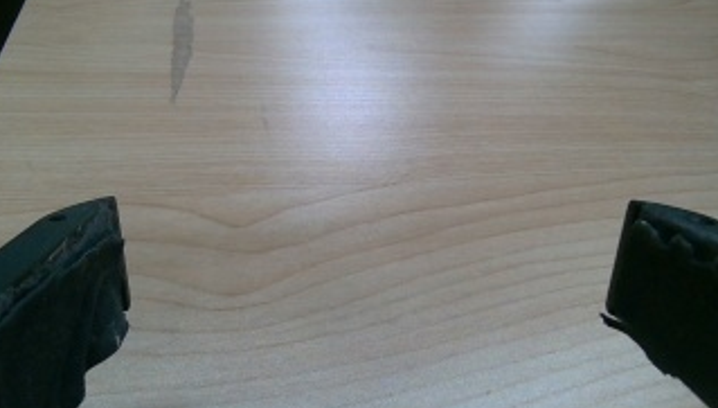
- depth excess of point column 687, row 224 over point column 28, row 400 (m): 0.021
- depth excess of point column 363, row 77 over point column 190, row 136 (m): 0.044
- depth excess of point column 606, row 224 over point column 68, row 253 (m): 0.111
